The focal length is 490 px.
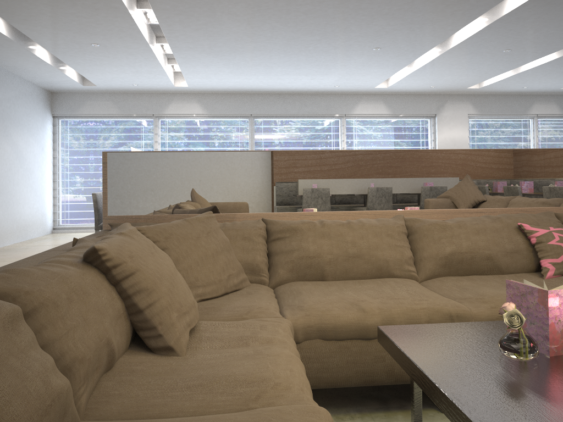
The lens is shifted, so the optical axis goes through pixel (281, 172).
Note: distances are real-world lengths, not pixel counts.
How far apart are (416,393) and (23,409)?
1.04 metres

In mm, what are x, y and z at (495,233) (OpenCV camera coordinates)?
(1002, 286, 2275)

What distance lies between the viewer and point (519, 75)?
304 inches

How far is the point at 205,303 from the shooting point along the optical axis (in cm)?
179

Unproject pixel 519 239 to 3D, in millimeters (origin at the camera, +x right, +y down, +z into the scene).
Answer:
(1114, 312, 2278)

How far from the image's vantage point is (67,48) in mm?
5889

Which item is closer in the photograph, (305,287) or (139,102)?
(305,287)

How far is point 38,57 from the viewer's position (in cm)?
630

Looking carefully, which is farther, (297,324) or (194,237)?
(194,237)

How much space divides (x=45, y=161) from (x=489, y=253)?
7.92m

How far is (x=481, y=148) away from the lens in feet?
31.4

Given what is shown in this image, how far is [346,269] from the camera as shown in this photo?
2164 millimetres

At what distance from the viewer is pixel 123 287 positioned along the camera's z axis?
4.18 feet

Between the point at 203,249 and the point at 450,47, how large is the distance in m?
5.21

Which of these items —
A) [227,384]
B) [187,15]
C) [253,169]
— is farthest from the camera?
[187,15]

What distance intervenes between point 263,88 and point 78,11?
13.7 ft

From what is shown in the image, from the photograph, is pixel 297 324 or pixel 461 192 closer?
pixel 297 324

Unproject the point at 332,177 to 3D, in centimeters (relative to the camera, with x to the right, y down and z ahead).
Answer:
(27, 3, 254)

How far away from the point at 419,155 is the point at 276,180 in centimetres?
78

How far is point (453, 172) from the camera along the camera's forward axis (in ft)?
8.55

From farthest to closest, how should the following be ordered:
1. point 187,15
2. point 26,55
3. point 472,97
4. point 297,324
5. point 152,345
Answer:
1. point 472,97
2. point 26,55
3. point 187,15
4. point 297,324
5. point 152,345

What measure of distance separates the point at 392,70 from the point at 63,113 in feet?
18.8

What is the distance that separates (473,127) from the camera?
957cm
